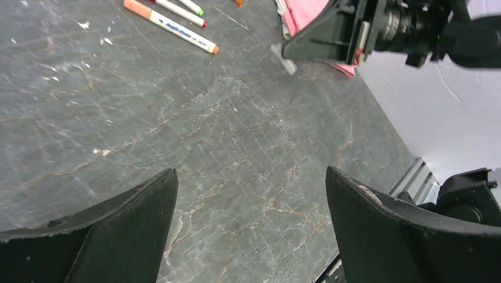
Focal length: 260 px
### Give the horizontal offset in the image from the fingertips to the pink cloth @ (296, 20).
0.088 metres to the right.

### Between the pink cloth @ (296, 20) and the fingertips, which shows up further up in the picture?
The pink cloth @ (296, 20).

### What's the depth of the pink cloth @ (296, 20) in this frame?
0.502 metres.

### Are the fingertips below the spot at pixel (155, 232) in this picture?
No.

